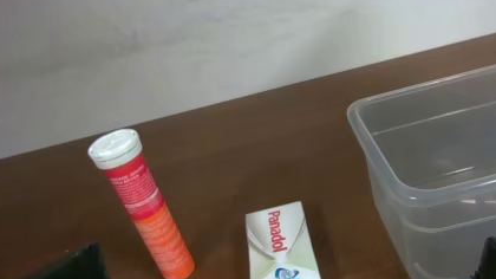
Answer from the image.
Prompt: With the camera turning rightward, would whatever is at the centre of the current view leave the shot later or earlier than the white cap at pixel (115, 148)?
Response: Later.

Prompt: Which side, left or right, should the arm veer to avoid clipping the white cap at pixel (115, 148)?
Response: Right.

